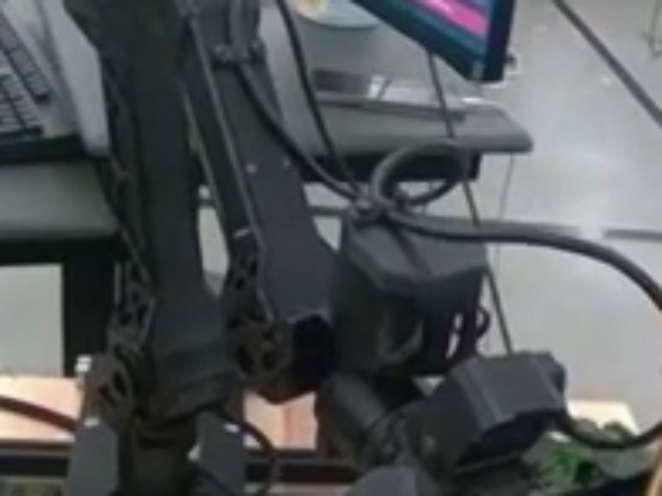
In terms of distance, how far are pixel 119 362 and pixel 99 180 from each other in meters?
0.402

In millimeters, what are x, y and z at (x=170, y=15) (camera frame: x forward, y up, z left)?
(630, 128, 87)

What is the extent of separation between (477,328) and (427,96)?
73.7 centimetres

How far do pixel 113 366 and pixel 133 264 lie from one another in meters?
0.085

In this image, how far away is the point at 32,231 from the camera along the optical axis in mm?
1026

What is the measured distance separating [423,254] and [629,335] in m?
2.399

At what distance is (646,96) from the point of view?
4.603 meters

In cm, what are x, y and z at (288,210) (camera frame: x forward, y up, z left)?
(60.8, 1.9, 2.1)

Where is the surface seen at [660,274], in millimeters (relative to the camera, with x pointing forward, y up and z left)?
(3143, -79, -971)

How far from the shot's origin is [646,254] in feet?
10.653

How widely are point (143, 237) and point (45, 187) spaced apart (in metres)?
0.424

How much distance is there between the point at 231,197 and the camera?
60.7 centimetres

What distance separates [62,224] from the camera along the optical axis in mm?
1034

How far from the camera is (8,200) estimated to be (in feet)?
3.481

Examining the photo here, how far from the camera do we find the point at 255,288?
59.2 cm

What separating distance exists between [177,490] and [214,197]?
25.9 cm

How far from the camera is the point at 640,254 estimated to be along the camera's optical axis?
3244 millimetres

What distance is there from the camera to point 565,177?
12.171 feet
